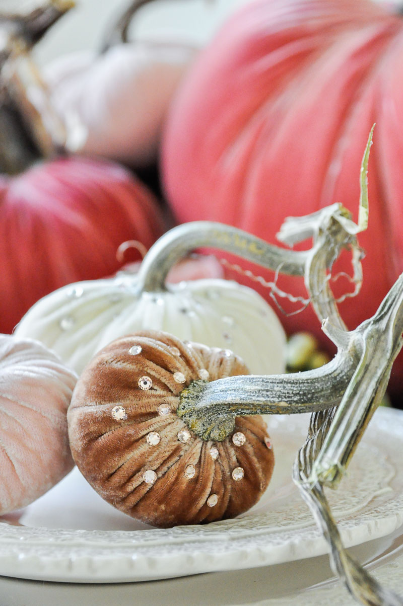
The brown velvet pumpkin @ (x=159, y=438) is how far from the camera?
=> About 26.0 cm.
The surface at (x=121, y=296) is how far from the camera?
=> It's 34.5 cm away.
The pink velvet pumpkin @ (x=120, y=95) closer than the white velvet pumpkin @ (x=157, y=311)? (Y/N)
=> N
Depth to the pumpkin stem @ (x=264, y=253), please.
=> The pumpkin stem @ (x=264, y=253) sits about 32.9 cm away.
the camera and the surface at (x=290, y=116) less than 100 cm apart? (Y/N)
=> Y
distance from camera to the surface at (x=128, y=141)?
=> Approximately 53.3 cm.
